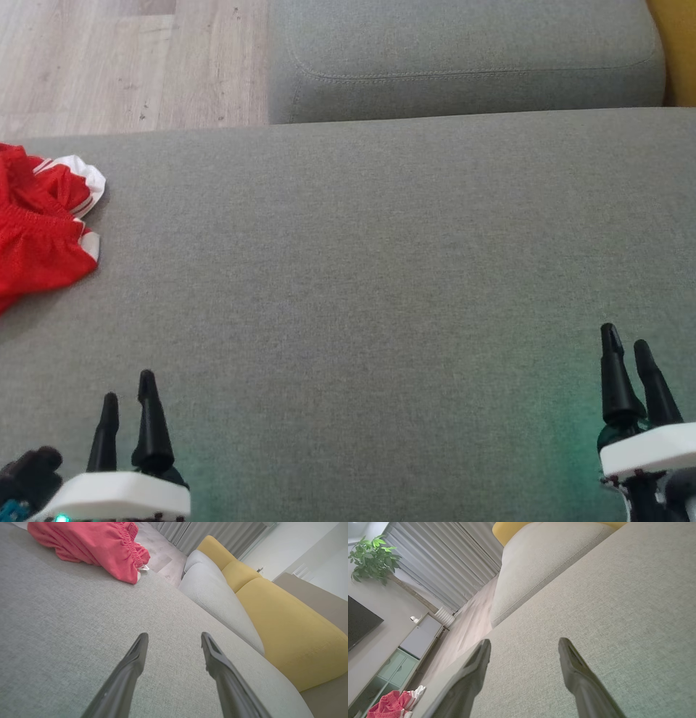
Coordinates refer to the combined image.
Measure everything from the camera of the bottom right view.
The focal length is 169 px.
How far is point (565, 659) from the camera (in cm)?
8.9
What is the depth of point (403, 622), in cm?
285.7
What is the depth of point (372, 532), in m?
3.110
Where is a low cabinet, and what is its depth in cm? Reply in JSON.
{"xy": [391, 671], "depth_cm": 195.2}
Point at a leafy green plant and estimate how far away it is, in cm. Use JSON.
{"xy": [371, 559], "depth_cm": 253.7}
